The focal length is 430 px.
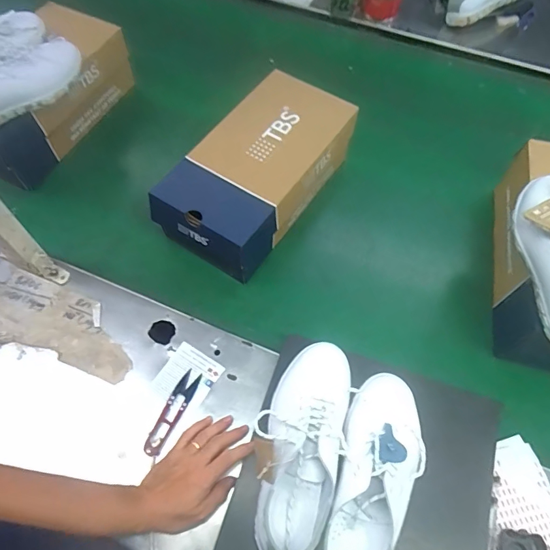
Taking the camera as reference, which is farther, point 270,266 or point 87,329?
point 270,266

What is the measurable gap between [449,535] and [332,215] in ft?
1.628

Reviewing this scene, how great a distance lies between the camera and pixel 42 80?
27.05 inches

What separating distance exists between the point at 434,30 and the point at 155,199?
83.4cm

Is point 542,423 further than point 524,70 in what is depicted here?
No

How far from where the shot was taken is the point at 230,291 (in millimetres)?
698

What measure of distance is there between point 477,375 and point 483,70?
69.9 centimetres

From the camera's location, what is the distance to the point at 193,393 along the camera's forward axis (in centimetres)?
59.5

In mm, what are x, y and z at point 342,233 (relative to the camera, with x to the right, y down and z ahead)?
(118, -73, 747)

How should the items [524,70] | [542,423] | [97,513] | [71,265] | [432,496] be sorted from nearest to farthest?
1. [97,513]
2. [432,496]
3. [542,423]
4. [71,265]
5. [524,70]

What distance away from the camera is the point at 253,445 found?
0.535 meters

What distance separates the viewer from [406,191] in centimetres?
80.3

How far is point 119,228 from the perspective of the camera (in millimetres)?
749

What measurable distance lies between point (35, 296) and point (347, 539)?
1.825 feet

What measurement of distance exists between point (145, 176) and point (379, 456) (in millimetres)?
638

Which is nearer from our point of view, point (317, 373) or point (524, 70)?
point (317, 373)

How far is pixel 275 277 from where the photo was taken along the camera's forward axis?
2.315ft

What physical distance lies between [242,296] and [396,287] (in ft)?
0.843

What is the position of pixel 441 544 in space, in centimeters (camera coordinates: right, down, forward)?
(19.3, 31.1, 49.3)

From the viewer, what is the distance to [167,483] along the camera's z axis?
20.02 inches

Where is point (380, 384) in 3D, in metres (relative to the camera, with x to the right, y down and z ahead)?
(0.133, 0.138, 0.538)

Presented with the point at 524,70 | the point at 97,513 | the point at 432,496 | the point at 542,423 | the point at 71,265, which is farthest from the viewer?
the point at 524,70

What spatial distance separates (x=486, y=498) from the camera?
1.707 ft
